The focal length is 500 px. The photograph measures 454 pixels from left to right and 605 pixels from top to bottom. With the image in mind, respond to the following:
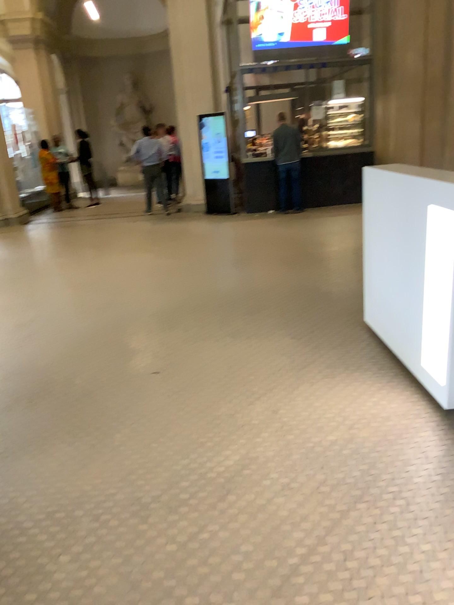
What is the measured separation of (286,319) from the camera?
4086 millimetres

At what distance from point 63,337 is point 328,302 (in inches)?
88.4

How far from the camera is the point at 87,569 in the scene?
71.2 inches

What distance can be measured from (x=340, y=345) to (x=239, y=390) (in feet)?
3.00

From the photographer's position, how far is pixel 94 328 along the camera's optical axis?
4.18 metres

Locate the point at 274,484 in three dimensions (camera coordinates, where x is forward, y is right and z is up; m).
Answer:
(2.17, 0.20, -0.79)

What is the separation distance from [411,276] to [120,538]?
188cm

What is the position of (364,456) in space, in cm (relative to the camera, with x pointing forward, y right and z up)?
(231, 63, -72)

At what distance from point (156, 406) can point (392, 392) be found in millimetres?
1344

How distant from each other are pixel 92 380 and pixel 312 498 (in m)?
1.74

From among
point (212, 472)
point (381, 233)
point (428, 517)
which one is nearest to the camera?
point (428, 517)

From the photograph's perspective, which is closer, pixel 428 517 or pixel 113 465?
pixel 428 517

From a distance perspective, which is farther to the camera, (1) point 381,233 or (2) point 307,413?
(1) point 381,233

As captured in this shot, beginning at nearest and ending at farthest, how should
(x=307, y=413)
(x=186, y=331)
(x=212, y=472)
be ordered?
(x=212, y=472), (x=307, y=413), (x=186, y=331)

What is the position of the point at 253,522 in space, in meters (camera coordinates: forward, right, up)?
(1.96, 0.10, -0.87)

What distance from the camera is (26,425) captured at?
2773mm

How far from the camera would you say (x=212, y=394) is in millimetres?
2967

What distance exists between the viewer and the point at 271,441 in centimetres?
247

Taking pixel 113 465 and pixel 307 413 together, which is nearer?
pixel 113 465

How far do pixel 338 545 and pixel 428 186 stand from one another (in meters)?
1.62

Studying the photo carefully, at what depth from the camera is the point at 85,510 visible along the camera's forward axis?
210 cm

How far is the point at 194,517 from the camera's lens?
201cm

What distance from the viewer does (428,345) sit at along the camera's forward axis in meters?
2.56
